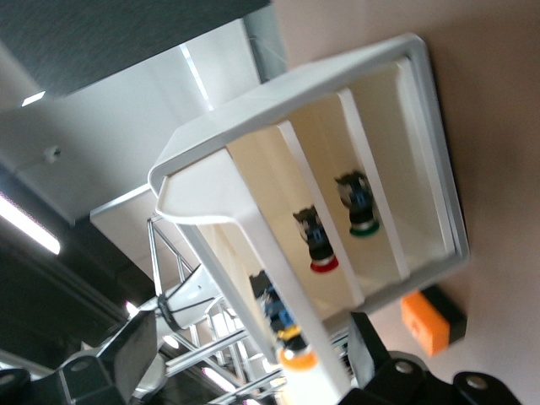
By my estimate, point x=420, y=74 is 13 inches from the camera.
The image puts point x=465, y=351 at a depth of 22 inches.
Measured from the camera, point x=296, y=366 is 10 inches away.
